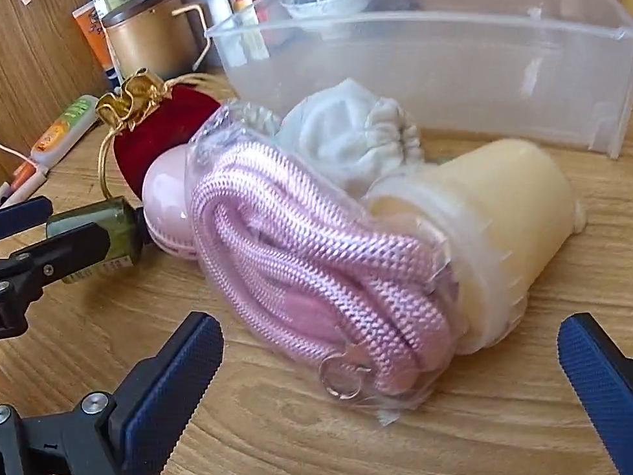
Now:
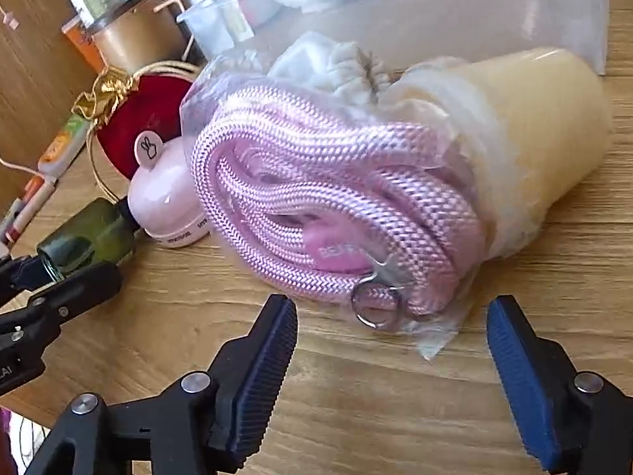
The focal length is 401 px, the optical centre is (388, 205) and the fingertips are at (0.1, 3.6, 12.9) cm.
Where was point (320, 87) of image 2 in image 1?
[349, 148]
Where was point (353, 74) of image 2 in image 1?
[388, 138]
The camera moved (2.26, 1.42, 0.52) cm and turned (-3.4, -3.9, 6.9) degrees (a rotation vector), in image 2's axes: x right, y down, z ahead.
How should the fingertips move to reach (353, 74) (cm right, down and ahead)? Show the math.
Match in image 1: (388, 138)
Lens distortion: small
Corrected for the turn = (388, 138) rotated by (3.4, 3.9, -6.9) degrees = (406, 112)
Disparity in x = 406 − 353 = 53 px
Pixels from centre = 406 − 388 = 18 px
Depth = (focal length × move right − pixels from centre × move ahead) ÷ disparity = (401 × 2.26 − 18 × 0.52) ÷ 53 = (906.26 − 9.36) ÷ 53 = 896.9 ÷ 53 = 16.9 cm
Right of the camera ≈ -1.6 cm
Down from the camera ≈ -5.7 cm
Offset = (right, down, depth) − fingertips = (-1.6, -5.7, 16.9) − (0.1, 3.6, 12.9) = (-1.7, -9.3, 4.0) cm
Is that point where the fingertips would close? no
